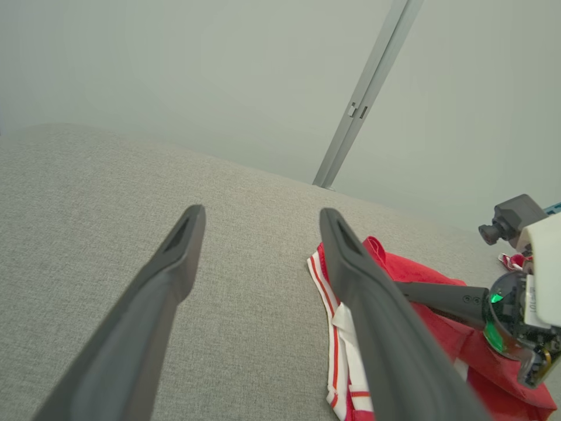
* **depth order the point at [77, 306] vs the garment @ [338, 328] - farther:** the garment @ [338, 328]
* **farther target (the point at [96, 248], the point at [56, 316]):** the point at [96, 248]
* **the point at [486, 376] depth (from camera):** 263 millimeters
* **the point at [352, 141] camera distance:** 820 millimeters
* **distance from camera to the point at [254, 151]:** 793 millimeters
